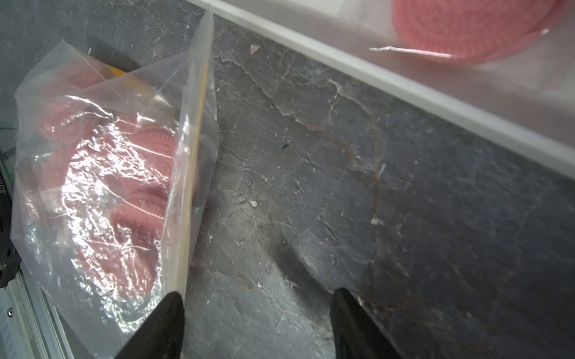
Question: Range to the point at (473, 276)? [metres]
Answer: 0.100m

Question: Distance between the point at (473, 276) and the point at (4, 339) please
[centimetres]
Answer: 44.5cm

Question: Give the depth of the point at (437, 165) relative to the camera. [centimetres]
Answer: 10.3cm

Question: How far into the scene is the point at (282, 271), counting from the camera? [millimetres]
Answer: 127mm

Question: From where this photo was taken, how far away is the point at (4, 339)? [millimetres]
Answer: 259mm

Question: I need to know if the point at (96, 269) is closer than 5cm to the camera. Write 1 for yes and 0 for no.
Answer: 0

